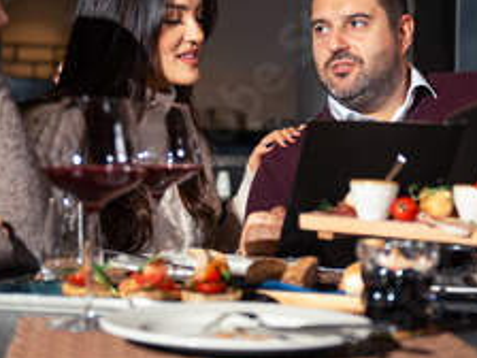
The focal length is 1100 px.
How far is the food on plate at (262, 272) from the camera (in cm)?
163.8
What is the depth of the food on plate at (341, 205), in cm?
166.2
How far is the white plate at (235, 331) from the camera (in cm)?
121.1
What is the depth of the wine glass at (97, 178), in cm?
137.6
